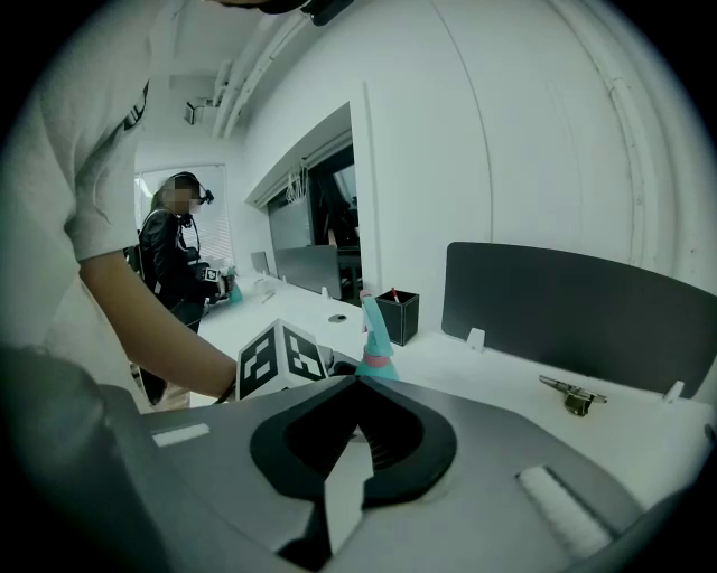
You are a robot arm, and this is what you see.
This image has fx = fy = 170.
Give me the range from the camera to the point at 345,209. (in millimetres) Approximately 1507 mm.
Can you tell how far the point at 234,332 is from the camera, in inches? The camera is 20.8 in from the point at 234,332.
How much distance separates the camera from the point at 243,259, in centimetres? I'd say 210.2 cm.
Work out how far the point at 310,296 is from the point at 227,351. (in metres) About 0.471 m, straight-line.
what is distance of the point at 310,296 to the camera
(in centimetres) It's about 83.9 cm away.
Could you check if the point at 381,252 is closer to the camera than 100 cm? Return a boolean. true
